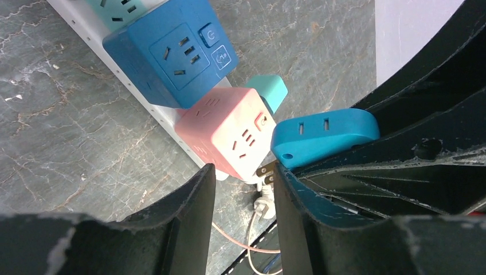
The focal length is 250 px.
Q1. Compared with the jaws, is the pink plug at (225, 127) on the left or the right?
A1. Left

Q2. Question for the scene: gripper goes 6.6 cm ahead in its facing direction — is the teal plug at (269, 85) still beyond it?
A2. Yes

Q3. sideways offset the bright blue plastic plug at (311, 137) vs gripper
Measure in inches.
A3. Right 1.3 in

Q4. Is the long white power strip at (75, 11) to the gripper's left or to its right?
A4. Left

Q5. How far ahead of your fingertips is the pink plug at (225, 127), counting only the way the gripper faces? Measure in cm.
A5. Around 4.6 cm

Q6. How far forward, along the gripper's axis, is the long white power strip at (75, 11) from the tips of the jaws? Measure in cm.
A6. Around 8.8 cm

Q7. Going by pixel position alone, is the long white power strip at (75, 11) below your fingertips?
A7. No

